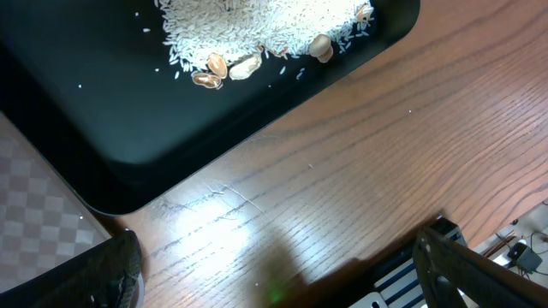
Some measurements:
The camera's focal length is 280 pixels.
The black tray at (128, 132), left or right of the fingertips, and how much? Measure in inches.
Left by 4.4 inches.

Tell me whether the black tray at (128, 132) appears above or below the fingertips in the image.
Above.

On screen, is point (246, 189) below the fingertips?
No.

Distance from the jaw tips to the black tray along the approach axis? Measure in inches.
Approximately 5.1 inches.

